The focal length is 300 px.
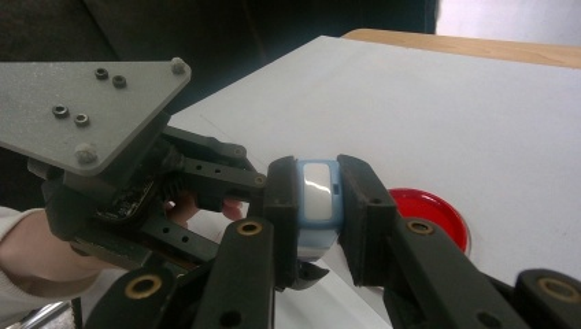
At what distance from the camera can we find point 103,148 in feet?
0.308

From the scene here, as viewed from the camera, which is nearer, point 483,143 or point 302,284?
point 302,284

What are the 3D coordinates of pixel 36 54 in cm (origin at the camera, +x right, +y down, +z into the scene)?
(-76.3, -33.1, 89.0)

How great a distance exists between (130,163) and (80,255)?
69mm

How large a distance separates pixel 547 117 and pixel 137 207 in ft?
1.098

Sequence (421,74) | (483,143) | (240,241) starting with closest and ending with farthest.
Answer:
(240,241) → (483,143) → (421,74)

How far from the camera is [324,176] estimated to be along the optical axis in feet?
0.303

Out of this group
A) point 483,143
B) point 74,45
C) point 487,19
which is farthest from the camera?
point 487,19

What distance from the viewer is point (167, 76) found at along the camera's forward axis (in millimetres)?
116

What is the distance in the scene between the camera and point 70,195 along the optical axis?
0.418 feet

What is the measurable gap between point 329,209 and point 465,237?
14.3 centimetres

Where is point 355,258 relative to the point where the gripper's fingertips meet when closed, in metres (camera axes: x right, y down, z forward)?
(0.008, 0.018, -0.035)

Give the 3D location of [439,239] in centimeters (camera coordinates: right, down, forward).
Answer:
(3.3, 1.7, 6.6)

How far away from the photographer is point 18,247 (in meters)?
0.162

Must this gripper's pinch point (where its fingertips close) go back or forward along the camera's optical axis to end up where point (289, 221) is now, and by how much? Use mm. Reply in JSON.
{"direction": "back", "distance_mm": 37}

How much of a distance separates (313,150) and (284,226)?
0.246 meters

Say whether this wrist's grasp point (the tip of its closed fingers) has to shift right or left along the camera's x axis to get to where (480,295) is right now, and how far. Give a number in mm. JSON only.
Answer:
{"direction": "right", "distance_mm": 23}

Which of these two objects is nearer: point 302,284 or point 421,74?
point 302,284

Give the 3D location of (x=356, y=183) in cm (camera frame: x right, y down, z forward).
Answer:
(1.8, 0.5, 8.2)

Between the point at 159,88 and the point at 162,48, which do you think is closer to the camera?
the point at 159,88

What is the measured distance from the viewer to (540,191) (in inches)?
8.38

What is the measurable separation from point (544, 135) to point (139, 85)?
30.8 centimetres

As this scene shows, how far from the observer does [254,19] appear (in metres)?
1.136

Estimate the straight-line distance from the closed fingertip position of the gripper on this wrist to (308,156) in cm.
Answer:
19.9

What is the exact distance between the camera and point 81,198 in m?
0.128

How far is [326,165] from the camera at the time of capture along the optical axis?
0.095 m

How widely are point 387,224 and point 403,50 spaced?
17.33 inches
